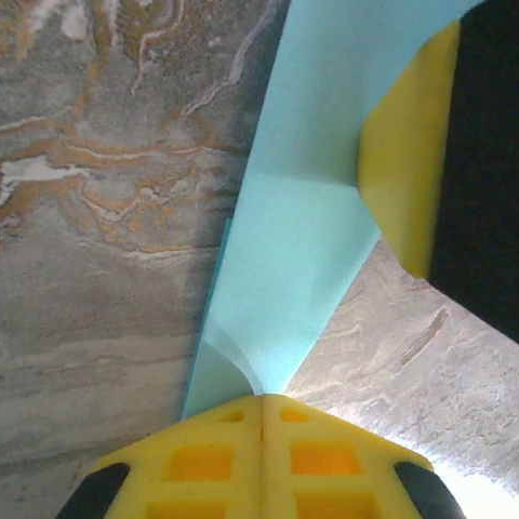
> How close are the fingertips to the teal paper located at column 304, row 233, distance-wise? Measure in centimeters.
Roughly 4.2 cm.
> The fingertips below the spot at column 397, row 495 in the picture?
No.
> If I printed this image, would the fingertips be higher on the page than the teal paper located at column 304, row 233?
No.
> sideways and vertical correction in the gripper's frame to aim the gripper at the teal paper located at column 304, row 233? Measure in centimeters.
Right by 0.9 cm, up by 3.8 cm.
